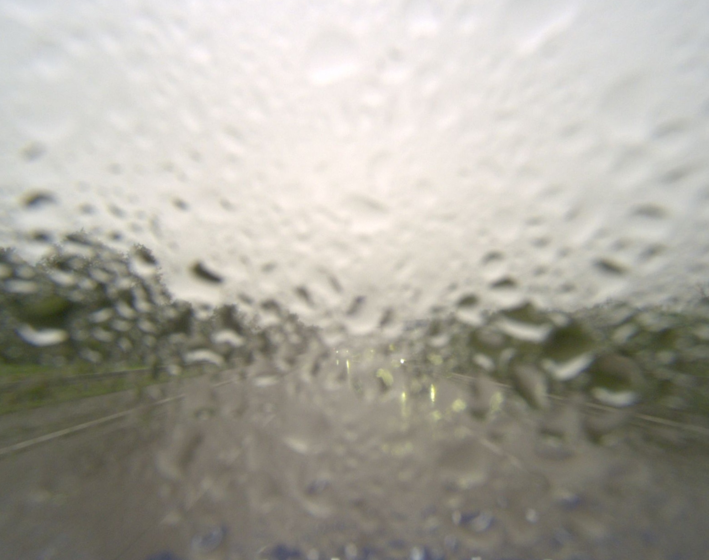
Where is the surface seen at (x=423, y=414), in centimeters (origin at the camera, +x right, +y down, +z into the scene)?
(163, 322, 957)

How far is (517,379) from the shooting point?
15.5 m

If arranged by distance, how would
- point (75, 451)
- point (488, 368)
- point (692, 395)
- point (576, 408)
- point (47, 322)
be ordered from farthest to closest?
point (47, 322) → point (488, 368) → point (576, 408) → point (692, 395) → point (75, 451)

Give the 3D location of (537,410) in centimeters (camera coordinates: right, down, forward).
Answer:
(667, 486, 1496)

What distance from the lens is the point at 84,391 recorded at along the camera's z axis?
15.1 m

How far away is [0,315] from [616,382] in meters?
71.6

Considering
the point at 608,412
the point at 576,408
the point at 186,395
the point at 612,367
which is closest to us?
the point at 608,412

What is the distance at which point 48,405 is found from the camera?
39.6ft

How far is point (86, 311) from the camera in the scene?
49.1 m

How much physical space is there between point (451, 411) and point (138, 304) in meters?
47.9

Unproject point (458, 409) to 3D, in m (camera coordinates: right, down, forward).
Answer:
(2.57, 3.26, 10.05)

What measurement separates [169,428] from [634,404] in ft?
34.8

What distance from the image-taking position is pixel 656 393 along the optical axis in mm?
9024

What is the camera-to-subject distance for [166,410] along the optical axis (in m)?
10.9

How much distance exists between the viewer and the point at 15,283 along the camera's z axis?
54647 millimetres

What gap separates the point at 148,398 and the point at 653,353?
1573 cm

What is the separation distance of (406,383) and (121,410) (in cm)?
1549

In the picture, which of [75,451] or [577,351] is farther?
[577,351]

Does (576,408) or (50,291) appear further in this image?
(50,291)

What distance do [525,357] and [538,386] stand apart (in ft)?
7.26

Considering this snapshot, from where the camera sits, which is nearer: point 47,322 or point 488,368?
point 488,368

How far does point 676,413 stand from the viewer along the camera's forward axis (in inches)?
330

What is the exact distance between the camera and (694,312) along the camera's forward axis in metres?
11.6
